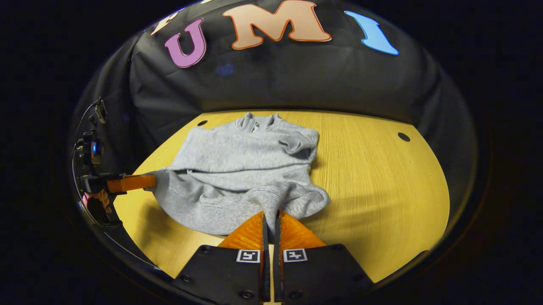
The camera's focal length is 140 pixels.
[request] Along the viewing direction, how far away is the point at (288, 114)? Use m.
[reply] 0.494
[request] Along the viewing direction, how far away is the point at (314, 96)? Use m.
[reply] 0.443
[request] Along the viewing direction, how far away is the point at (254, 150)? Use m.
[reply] 0.305
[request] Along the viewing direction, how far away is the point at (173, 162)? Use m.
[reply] 0.309
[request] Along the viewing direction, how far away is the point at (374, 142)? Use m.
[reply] 0.313
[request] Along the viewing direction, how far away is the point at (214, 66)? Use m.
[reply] 0.414
